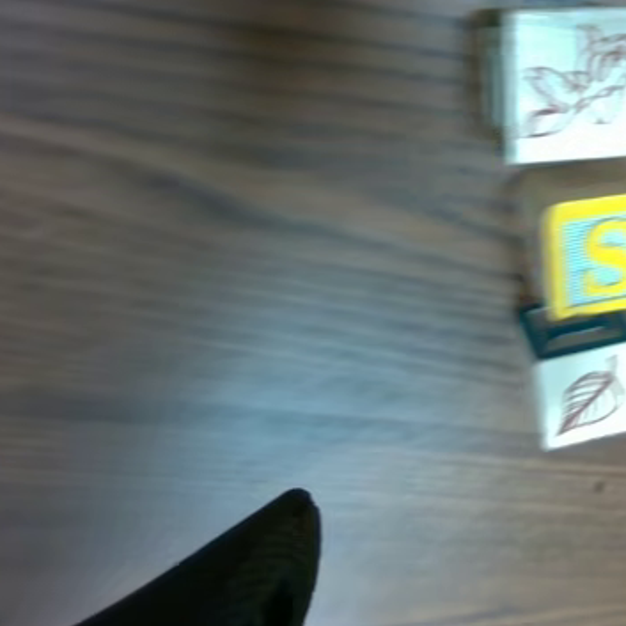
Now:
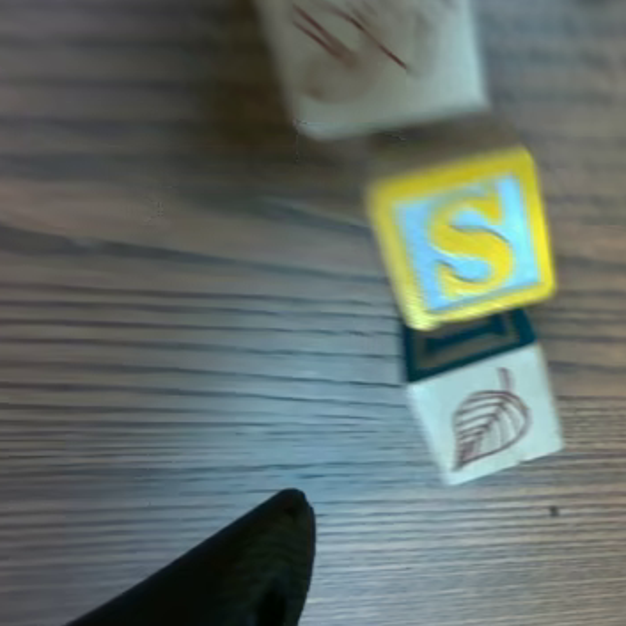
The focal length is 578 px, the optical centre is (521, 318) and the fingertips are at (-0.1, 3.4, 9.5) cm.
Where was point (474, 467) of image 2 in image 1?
[569, 435]
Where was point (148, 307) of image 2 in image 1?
[317, 278]
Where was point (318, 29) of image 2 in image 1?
[542, 83]
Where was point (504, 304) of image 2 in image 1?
[625, 306]
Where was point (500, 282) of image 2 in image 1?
out of view
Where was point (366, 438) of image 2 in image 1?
[463, 405]
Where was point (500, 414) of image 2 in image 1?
[601, 393]
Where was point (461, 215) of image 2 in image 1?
[610, 234]
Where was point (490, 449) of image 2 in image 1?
[585, 421]
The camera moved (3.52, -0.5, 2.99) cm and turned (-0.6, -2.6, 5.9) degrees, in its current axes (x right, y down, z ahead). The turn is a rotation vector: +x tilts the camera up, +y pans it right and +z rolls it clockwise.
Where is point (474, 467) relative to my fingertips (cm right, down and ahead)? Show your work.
Same point in image 1: (569, 435)
Lens distortion: small
Corrected for the turn = (569, 435) rotated by (0.6, 2.6, -5.9) degrees = (607, 422)
Shift in x = 607 − 474 = 133 px
Pixels from centre = 607 − 521 = 86 px
Depth = (focal length × move right − pixels from centre × move ahead) / shift = (578 × 3.52 − 86 × 2.99) / 133 = (2034.56 − 257.14) / 133 = 1777.42 / 133 = 13.4 cm
Right of the camera = (x − centre x) × depth / focal length = (474 − 521) × 13.4 / 578 = -1.1 cm
Down from the camera = (y − centre y) × depth / focal length = (467 − 318) × 13.4 / 578 = 3.5 cm
Offset = (right, down, depth) − fingertips = (-1.1, 3.5, 13.4) − (-0.1, 3.4, 9.5) = (-1.0, 0.1, 3.9) cm
Between the fingers? no
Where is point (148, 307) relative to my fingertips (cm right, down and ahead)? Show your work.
Same point in image 1: (317, 278)
Lens distortion: small
Corrected for the turn = (317, 278) rotated by (0.6, 2.6, -5.9) degrees = (343, 292)
Shift in x = 343 − 148 = 195 px
Pixels from centre = 343 − 521 = -178 px
Depth = (focal length × move right − pixels from centre × move ahead) / shift = (578 × 3.52 − (-178) × 2.99) / 195 = (2034.56 − (-532.22)) / 195 = 2566.78 / 195 = 13.2 cm
Right of the camera ≈ -8.7 cm
Down from the camera ≈ -0.3 cm
Offset = (right, down, depth) − fingertips = (-8.7, -0.3, 13.2) − (-0.1, 3.4, 9.5) = (-8.6, -3.7, 3.7) cm
Between the fingers? no
